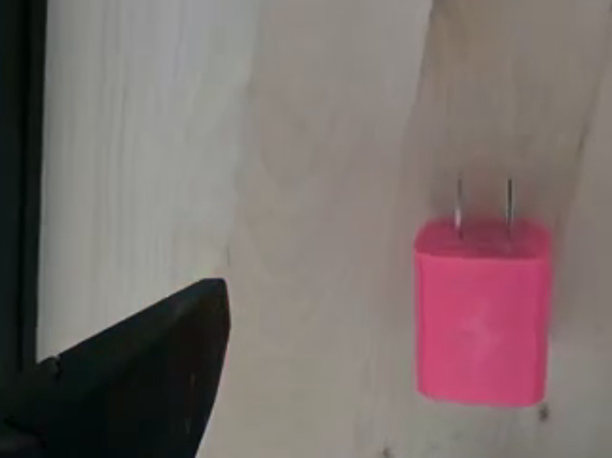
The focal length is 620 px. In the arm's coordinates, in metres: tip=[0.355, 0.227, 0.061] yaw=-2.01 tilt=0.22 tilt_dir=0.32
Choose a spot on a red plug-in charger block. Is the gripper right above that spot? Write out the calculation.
Red plug-in charger block: at (484, 269)
Where the gripper would land: (454, 234)
Offset right in the image ~ 0.007 m
Offset up in the image ~ -0.006 m
Image right, in the arm's axes = (cos(yaw), sin(yaw)) = (cos(-2.01), sin(-2.01)) = (-0.425, -0.905)
Image up, in the arm's axes = (-sin(yaw), cos(yaw)) = (0.905, -0.425)
Move = offset right * image right + offset up * image up = 0.007 * (-0.425, -0.905) + (-0.006) * (0.905, -0.425) = (-0.008, -0.004) m
Goal = tip + move = (0.355, 0.227) + (-0.008, -0.004) = (0.347, 0.223) m
Length of the move = sqrt((-0.008)**2 + (-0.004)**2) = 0.009 m
Lined up (within 0.02 m)? 0.009 < 0.02, so yes
